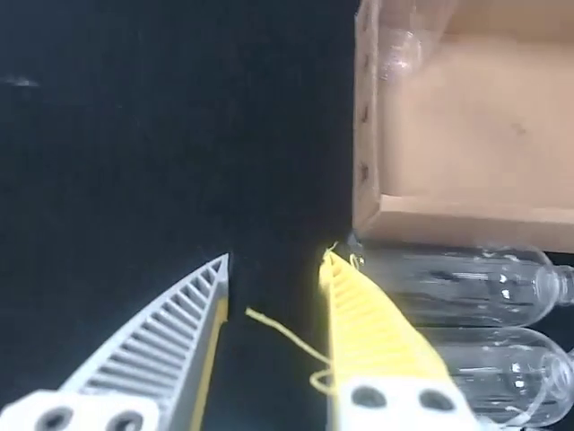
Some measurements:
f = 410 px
The camera's distance to the point at (163, 213) comes out to 0.224 m.
The point at (442, 51) is at a depth of 0.264 m.
The direct distance between the point at (213, 230) and the point at (311, 162) works out to 0.069 m.
Of the two, the point at (108, 404) and the point at (213, 230), the one nearest the camera is the point at (108, 404).
Going straight from the point at (390, 115) to the point at (108, 404) covers 0.221 m.
The camera's distance to the point at (390, 115) comes out to 0.247 m.
